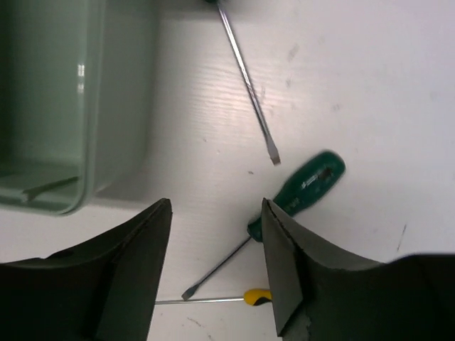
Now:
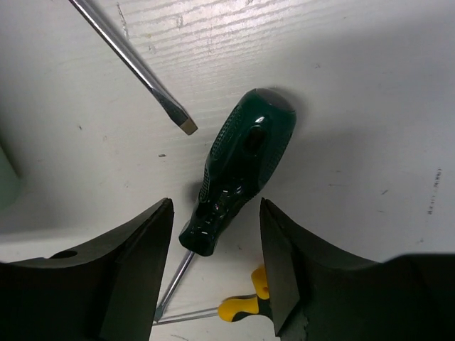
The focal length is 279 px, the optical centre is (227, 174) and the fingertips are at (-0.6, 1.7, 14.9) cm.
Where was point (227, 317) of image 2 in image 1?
[250, 300]
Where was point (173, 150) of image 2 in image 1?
[259, 172]
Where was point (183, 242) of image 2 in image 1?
[248, 230]
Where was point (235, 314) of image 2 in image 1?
[258, 299]
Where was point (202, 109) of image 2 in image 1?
[288, 154]
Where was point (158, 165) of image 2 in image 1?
[245, 178]
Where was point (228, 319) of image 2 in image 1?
[251, 302]
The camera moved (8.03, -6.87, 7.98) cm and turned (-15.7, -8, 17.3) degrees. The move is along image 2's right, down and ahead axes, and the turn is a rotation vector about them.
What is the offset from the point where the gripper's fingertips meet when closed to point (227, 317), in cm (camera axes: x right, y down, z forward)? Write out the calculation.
Match in image 1: (250, 300)
Lens distortion: small
Corrected for the turn = (250, 300) rotated by (15.7, 8, -17.3) degrees = (310, 202)
Parallax in y = 202 - 317 = -115 px
Pixels from centre = 202 - 174 = 28 px
Depth = (focal length * move down - pixels from centre * move ahead) / parallax = (279 * (-6.87) - 28 * 7.98) / (-115) = (-1916.73 - 223.44) / (-115) = -2140.17 / (-115) = 18.6 cm
Right of the camera = (x - centre x) * depth / focal length = (227 - 227) * 18.6 / 279 = 0.0 cm
Down from the camera = (y - centre y) * depth / focal length = (317 - 174) * 18.6 / 279 = 9.5 cm
Offset = (right, down, depth) - fingertips = (0.0, 9.5, 18.6) - (-0.6, 1.7, 14.9) = (0.6, 7.8, 3.7) cm
Between the fingers? no
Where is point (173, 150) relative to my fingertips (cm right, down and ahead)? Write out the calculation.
Match in image 1: (259, 172)
Lens distortion: small
Corrected for the turn = (259, 172) rotated by (15.7, 8, -17.3) degrees = (287, 77)
Parallax in x = 287 - 173 = 114 px
Pixels from centre = 287 - 227 = 60 px
Depth = (focal length * move right - pixels from centre * move ahead) / parallax = (279 * 8.03 - 60 * 7.98) / 114 = (2240.37 - 478.8) / 114 = 1761.57 / 114 = 15.5 cm
Right of the camera = (x - centre x) * depth / focal length = (173 - 227) * 15.5 / 279 = -3.0 cm
Down from the camera = (y - centre y) * depth / focal length = (150 - 174) * 15.5 / 279 = -1.3 cm
Offset = (right, down, depth) - fingertips = (-3.0, -1.3, 15.5) - (-0.6, 1.7, 14.9) = (-2.4, -3.0, 0.6) cm
Between the fingers? no
